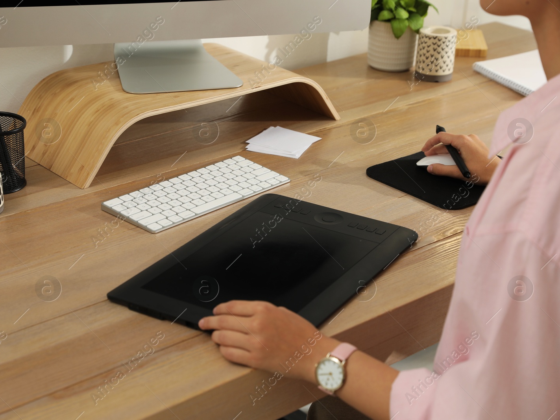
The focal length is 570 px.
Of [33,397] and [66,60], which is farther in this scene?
[66,60]

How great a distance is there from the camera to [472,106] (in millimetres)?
1318

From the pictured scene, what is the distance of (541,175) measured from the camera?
486 millimetres

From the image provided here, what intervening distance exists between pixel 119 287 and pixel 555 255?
1.66 ft

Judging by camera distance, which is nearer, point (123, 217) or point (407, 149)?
point (123, 217)

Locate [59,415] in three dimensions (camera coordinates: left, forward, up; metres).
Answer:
(0.21, 0.55, -0.20)

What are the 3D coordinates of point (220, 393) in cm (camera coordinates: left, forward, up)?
(6, 59, -19)

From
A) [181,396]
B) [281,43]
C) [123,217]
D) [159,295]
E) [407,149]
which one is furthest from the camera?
[281,43]

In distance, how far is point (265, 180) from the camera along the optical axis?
0.99 m

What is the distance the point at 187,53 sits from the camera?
1.21 metres

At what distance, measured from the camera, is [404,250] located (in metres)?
0.80

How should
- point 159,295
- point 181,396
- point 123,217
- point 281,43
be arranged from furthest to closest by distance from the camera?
point 281,43, point 123,217, point 159,295, point 181,396

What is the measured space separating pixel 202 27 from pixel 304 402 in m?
0.70

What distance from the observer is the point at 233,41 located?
1.47 metres

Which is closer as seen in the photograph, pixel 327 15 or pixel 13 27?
pixel 13 27

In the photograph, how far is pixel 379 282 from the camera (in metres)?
0.74

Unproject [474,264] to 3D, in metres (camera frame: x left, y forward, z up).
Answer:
(-0.18, 0.53, -0.05)

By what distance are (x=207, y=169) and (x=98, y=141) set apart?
0.63 feet

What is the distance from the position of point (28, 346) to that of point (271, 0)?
754 millimetres

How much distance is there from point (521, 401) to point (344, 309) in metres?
0.23

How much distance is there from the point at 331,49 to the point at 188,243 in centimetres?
103

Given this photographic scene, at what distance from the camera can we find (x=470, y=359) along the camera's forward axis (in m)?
0.53

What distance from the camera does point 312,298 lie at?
0.70 m
